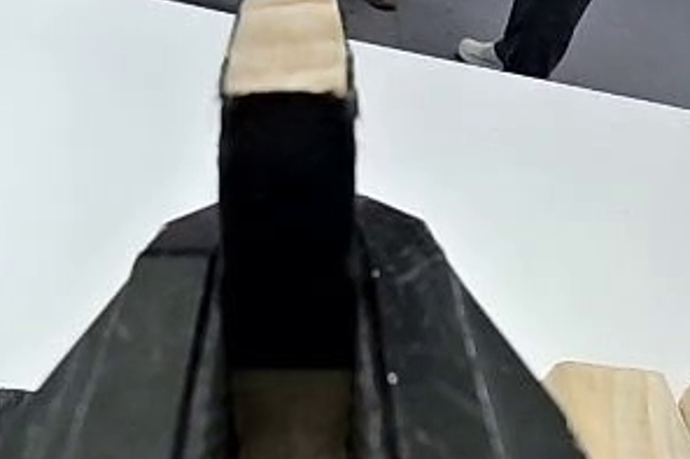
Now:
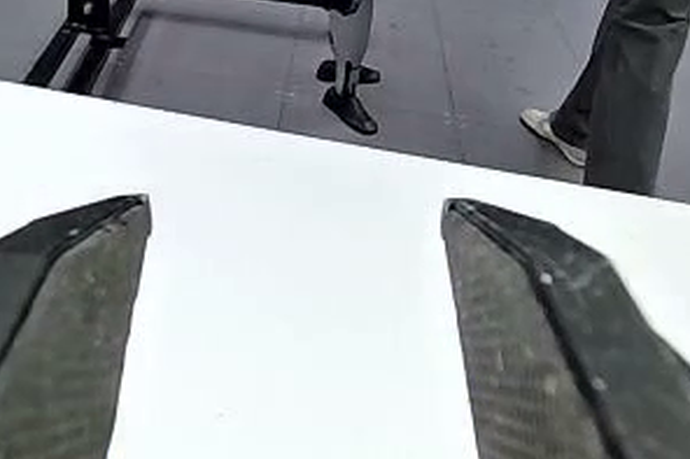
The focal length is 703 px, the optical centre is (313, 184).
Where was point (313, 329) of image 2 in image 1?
hidden
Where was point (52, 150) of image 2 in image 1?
[11, 10]
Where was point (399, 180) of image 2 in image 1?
[382, 65]
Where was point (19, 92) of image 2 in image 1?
out of view
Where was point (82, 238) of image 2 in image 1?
on the gripper
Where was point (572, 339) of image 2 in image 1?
on the gripper
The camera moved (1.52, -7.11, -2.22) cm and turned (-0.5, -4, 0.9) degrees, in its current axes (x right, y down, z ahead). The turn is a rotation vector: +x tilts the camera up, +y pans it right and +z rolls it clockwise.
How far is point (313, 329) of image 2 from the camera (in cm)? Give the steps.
In image 1: hidden, so can't triangulate
Estimated depth: about 32.1 cm
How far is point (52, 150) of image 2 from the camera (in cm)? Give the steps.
In image 1: (11, 10)
Lens distortion: small
Without the rotation = (11, 10) rotated by (0.5, 4, -0.9) degrees = (64, 13)
Parallax in y = 13 - 150 = -137 px
Pixels from centre = 13 - 184 = -171 px
Depth = (focal length * move down - pixels from centre * move ahead) / parallax = (703 * (-7.11) - (-171) * (-2.22)) / (-137) = (-4998.33 - 379.62) / (-137) = -5377.95 / (-137) = 39.3 cm
